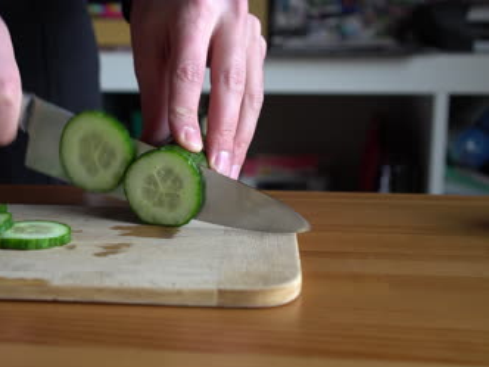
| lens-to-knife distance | 28.1 inches |
